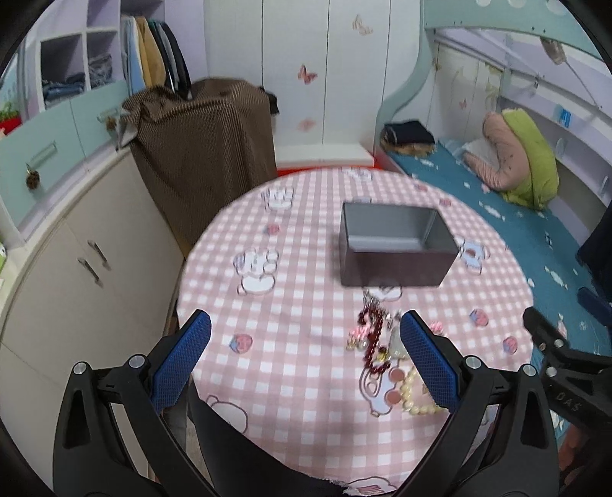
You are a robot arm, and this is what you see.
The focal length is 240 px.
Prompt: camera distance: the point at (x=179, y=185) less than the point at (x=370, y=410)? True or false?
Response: false

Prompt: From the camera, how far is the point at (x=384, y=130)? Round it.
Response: approx. 136 cm

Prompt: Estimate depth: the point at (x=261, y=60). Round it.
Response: approx. 107 cm

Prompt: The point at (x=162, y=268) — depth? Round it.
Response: approx. 92 cm

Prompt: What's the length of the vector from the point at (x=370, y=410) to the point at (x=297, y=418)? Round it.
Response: approx. 7 cm

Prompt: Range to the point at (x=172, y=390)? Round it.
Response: approx. 6 cm

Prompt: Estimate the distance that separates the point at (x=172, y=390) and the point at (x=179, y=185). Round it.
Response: approx. 95 cm

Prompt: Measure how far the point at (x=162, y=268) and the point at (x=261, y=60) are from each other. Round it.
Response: approx. 129 cm

